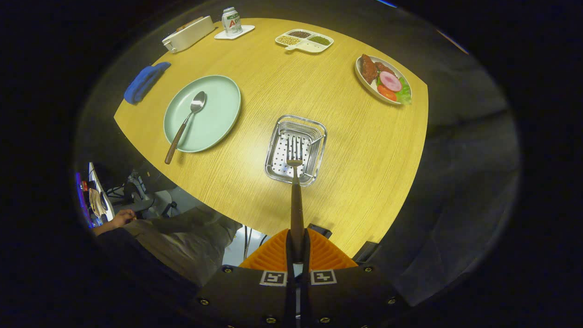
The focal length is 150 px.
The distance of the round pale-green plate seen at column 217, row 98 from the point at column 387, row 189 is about 47 cm.
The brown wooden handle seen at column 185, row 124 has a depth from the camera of 28 cm.
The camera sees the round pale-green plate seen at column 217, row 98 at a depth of 29 cm.
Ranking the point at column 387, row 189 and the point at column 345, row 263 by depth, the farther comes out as the point at column 387, row 189.
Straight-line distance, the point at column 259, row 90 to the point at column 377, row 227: 46 cm.
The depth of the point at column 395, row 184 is 31 cm.
